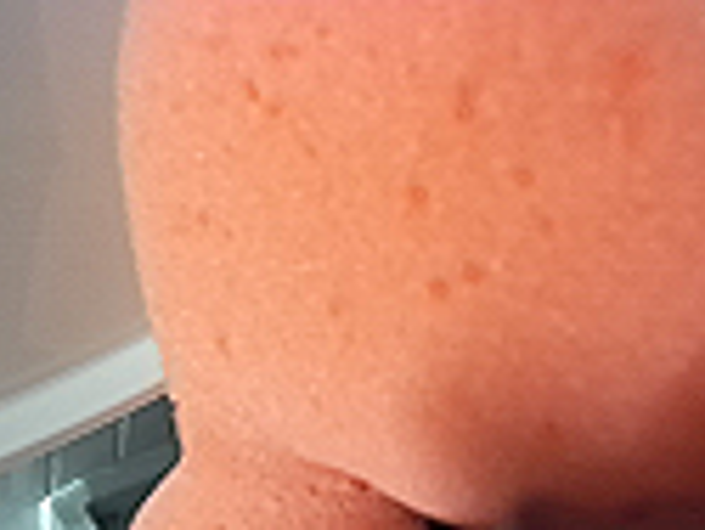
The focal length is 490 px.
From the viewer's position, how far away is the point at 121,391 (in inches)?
5.94

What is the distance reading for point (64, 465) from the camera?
0.627 m

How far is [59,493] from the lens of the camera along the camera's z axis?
0.643 meters

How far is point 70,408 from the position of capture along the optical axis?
0.481 ft

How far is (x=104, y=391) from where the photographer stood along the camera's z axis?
15.0 cm

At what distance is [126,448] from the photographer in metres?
0.692
